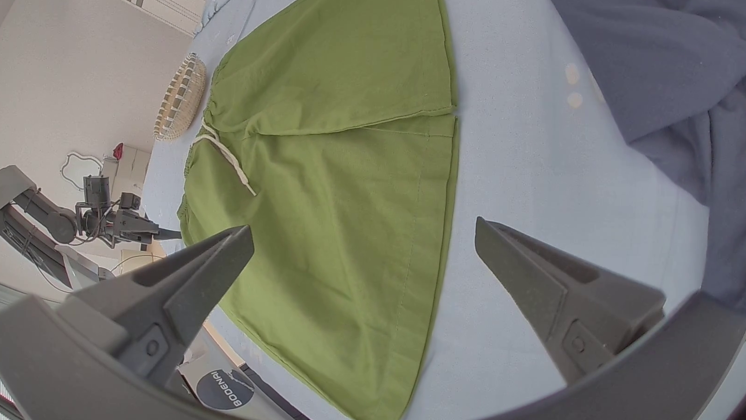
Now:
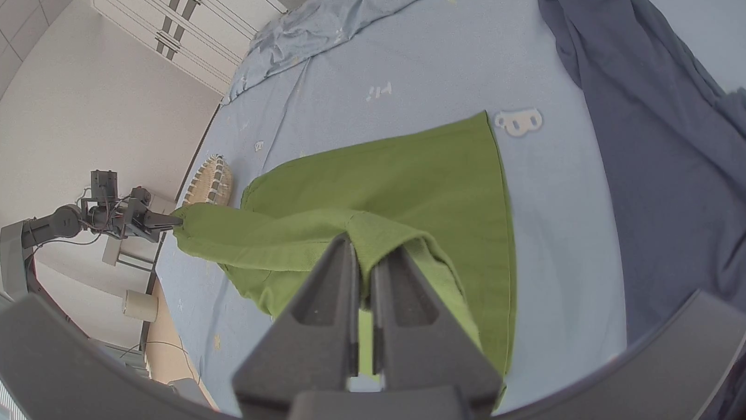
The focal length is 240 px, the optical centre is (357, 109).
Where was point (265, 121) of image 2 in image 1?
[236, 20]
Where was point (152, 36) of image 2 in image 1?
out of view
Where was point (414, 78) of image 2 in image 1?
out of view
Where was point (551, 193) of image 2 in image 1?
out of view
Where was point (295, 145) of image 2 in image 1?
[262, 20]
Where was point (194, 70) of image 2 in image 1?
[165, 14]
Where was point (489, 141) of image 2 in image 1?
out of view
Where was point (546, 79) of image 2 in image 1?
out of view
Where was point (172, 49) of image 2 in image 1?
out of view
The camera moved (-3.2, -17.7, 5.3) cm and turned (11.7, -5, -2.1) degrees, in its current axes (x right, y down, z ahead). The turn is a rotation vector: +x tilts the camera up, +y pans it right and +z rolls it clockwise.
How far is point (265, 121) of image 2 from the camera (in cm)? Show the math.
Match in image 1: (236, 20)
Lens distortion: too large to triangulate
Estimated depth ≈ 68.3 cm
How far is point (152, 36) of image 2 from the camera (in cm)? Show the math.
Match in image 1: out of view, so can't triangulate
Estimated depth ≈ 166.7 cm
